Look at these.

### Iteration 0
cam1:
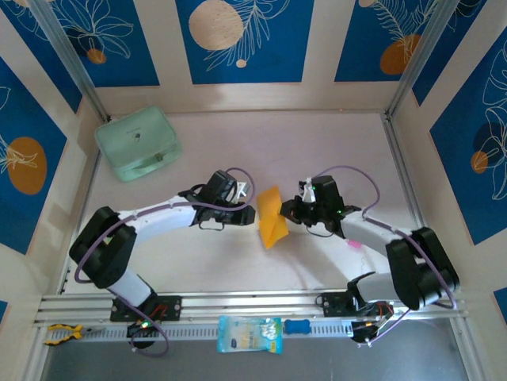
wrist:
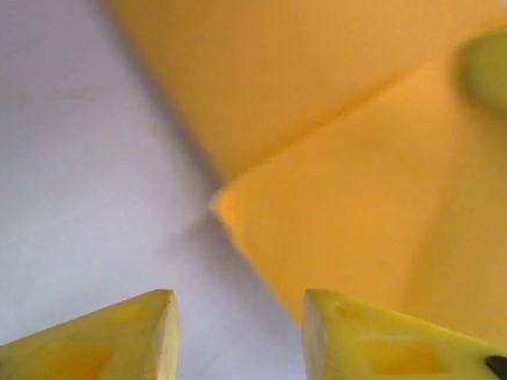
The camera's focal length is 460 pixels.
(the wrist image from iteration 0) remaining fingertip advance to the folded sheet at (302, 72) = 6.1 cm.

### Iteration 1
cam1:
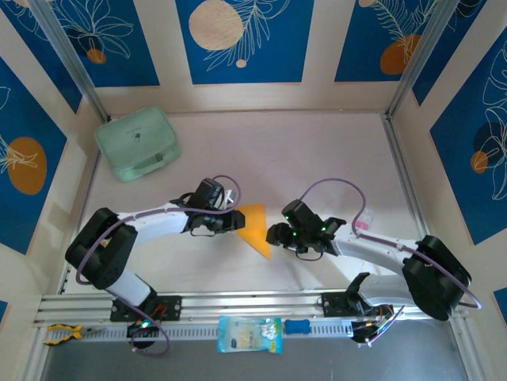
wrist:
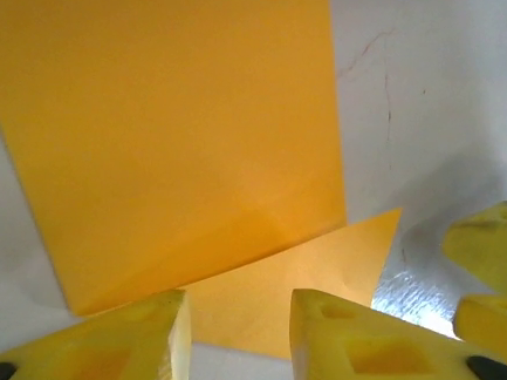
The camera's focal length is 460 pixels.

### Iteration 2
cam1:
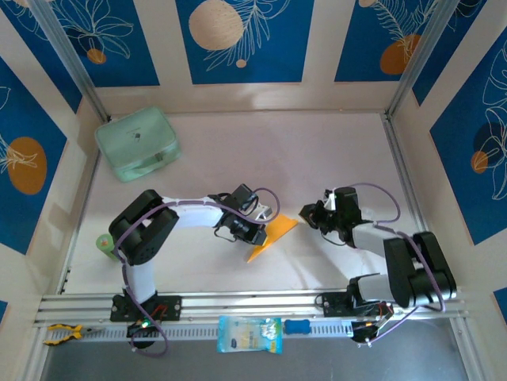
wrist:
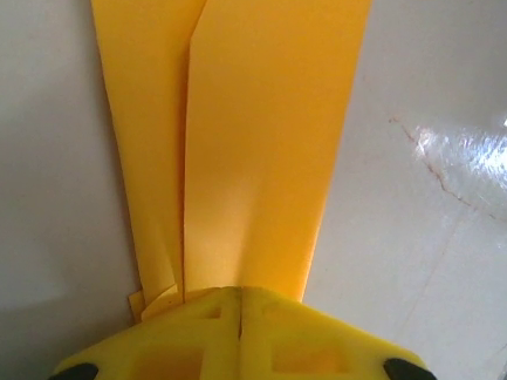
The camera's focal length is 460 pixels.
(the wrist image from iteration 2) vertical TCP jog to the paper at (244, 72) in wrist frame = Up by 4.8 cm.
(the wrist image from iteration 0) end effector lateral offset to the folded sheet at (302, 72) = Right by 1.9 cm.
